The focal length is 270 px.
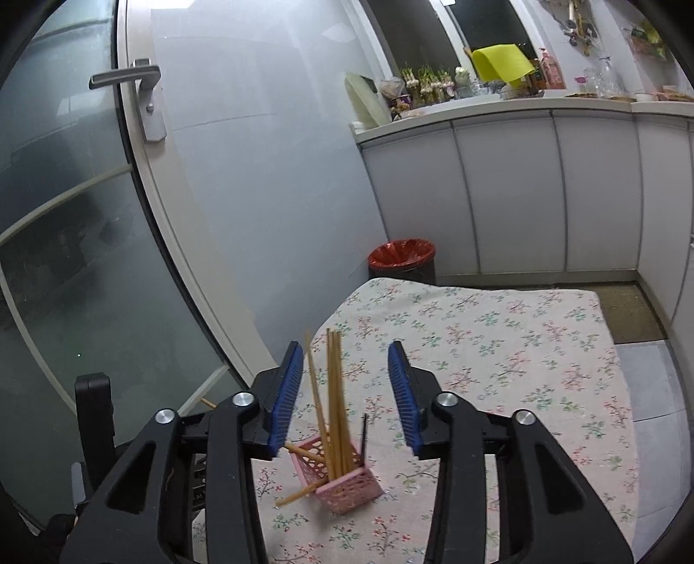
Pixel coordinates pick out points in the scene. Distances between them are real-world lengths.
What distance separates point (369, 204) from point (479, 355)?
0.807 metres

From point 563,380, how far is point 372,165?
1013mm

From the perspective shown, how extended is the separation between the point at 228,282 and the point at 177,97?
0.450 meters

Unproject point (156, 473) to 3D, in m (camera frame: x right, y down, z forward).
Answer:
(-0.050, 0.049, 0.043)

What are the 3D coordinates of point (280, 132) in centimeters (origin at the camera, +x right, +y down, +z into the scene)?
(-19.2, -43.9, 67.2)

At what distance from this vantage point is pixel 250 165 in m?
0.594

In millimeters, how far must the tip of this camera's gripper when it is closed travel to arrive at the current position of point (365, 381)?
362

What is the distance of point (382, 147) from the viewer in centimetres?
97.6

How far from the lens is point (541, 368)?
0.333 m

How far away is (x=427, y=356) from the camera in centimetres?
46.4

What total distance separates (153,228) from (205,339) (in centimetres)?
19.7

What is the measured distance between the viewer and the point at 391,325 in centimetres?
57.6

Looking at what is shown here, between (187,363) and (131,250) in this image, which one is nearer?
(131,250)

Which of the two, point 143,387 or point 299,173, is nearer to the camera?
point 143,387

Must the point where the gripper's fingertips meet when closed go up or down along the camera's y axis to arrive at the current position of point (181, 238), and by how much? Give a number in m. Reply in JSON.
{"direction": "up", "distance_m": 0.104}

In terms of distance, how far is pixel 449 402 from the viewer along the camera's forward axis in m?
0.076

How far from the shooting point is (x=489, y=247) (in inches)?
38.21

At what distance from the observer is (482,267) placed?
3.382 feet

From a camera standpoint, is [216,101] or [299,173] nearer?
[216,101]

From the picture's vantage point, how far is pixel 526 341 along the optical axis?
1.290 ft

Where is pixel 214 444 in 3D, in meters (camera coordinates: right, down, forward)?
(-0.037, 0.045, 0.058)

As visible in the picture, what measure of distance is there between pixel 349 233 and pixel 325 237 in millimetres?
137

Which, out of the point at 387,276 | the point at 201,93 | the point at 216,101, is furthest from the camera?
the point at 387,276

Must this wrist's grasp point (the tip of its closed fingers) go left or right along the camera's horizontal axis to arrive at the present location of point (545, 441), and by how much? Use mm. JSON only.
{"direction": "right", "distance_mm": 59}

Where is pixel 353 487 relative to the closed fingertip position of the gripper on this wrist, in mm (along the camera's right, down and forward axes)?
(6, 191, 106)

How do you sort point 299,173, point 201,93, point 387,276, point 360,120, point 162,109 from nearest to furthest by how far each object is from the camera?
point 162,109 < point 201,93 < point 299,173 < point 387,276 < point 360,120

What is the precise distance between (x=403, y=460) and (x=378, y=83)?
169.9cm
